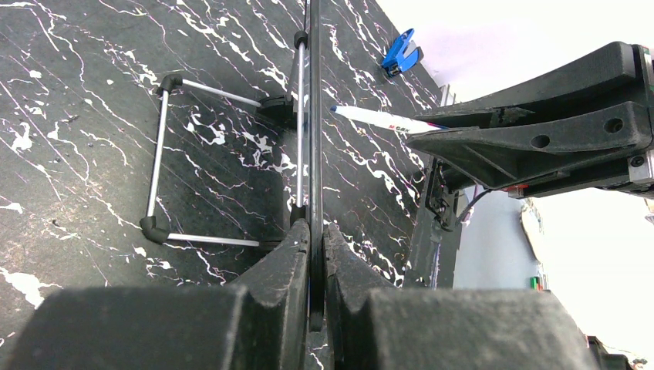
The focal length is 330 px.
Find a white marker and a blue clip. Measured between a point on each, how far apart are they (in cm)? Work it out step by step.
White marker: at (393, 122), depth ≈ 22.3 cm
Blue clip: at (405, 55), depth ≈ 64.2 cm
Offset in the image plane ≈ 24.2 cm
Depth offset = 64.2 - 22.3 = 41.9 cm
Total distance = √(offset in the image plane² + depth offset²) = √(24.2² + 41.9²) = 48.4 cm
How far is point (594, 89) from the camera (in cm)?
18.4
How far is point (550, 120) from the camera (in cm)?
21.3
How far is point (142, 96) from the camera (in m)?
0.295
